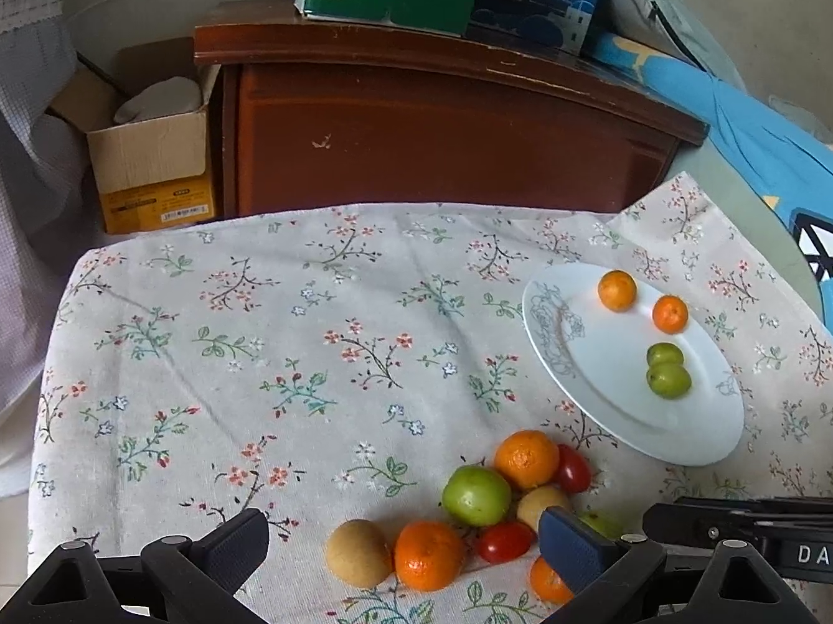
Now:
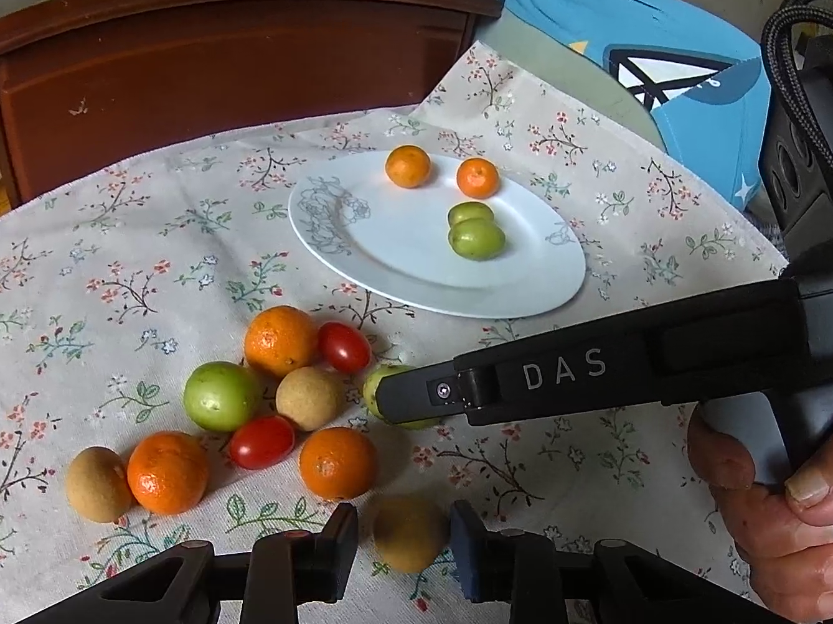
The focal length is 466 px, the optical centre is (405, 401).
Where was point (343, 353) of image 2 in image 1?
[570, 475]
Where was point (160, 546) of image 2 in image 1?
[406, 614]
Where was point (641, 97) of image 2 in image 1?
[815, 266]
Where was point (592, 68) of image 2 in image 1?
[778, 225]
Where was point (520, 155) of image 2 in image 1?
[698, 289]
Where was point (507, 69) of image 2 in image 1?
[703, 204]
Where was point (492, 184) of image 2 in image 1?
[682, 324]
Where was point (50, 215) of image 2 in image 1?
[273, 240]
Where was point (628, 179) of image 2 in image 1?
[786, 338]
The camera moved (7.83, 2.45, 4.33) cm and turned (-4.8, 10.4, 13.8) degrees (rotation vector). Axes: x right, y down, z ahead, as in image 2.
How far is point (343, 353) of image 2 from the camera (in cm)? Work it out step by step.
Same point in image 1: (570, 475)
Lens distortion: too large to triangulate
Estimated depth ≈ 20.8 cm
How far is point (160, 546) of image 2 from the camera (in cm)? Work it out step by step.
Same point in image 1: (406, 614)
Lens distortion: too large to triangulate
Estimated depth ≈ 15.2 cm
